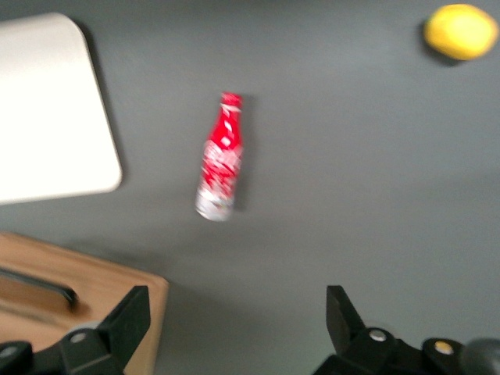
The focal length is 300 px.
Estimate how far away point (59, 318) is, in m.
0.42
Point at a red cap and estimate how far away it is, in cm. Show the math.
Pixel: (230, 98)
Edges: (222, 97), (242, 101)
Size in the image = √((242 - 222)² + (101 - 97)²) = 20 px
True size ≈ 2.9 cm
Depth = focal length · true size / size in the image = 300 · 2.9 / 20 = 43.5 cm
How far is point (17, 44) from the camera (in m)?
0.46
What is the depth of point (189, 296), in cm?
56.0
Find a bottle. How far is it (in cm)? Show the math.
Pixel: (223, 152)
Edges: (212, 219), (232, 93)
Size in the image = √((232 - 212)² + (219 - 93)²) = 128 px
True size ≈ 18.9 cm
Depth = focal length · true size / size in the image = 300 · 18.9 / 128 = 44.3 cm
